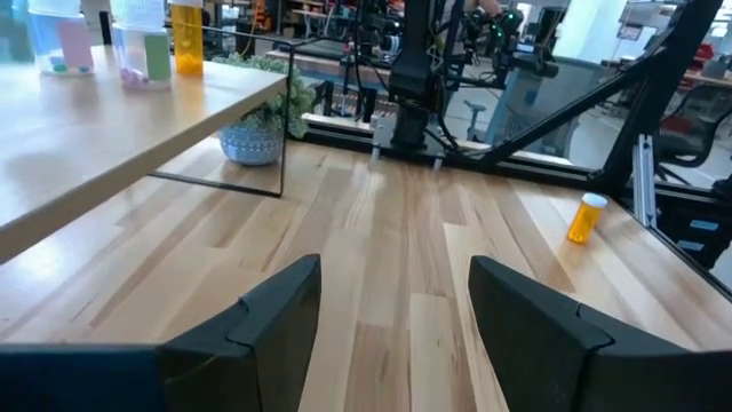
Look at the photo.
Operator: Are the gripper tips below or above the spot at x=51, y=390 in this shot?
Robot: The gripper tips appear above the spot at x=51, y=390 in the shot.
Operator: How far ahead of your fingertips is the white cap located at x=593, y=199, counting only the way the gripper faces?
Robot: Around 33.4 cm to go.
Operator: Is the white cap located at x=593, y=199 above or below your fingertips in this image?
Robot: In the image, the white cap located at x=593, y=199 is above the fingertips.
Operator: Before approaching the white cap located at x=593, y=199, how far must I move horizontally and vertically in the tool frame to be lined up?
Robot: Move 26.5 cm to the right and 8.8 cm down.
